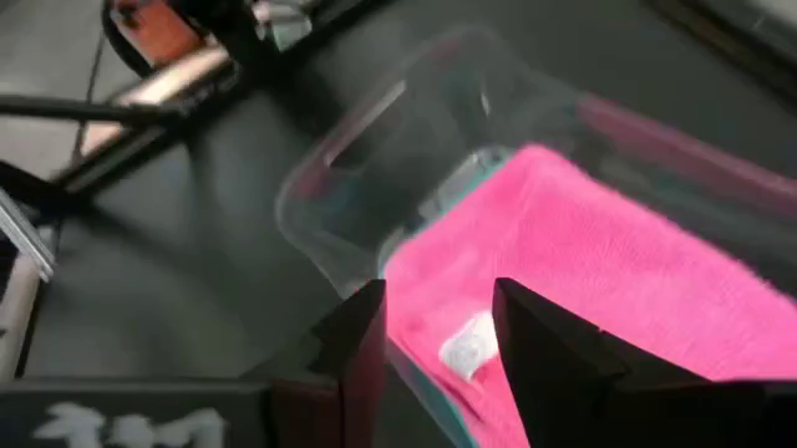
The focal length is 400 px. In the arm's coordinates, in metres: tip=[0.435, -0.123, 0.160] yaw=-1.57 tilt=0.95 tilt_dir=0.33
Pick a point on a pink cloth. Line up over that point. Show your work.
Pink cloth: pixel (543, 229)
Spot straight below the gripper: (533, 383)
Error right in the image ~ 0.025 m
Error up in the image ~ 0.071 m
Image right, in the arm's axes = (cos(yaw), sin(yaw)) = (cos(-1.57), sin(-1.57)) = (0.001, -1.000)
Image up, in the arm's axes = (-sin(yaw), cos(yaw)) = (1.000, 0.001)
Move = error right * image right + error up * image up = 0.025 * (0.001, -1.000) + 0.071 * (1.000, 0.001) = (0.071, -0.025) m
Target = tip + move = (0.435, -0.123) + (0.071, -0.025) = (0.506, -0.148) m
Distance to move = sqrt(0.071**2 + (-0.025)**2) = 0.075 m
Lined up before moving (within 0.02 m)? 0.075 >= 0.02, so no
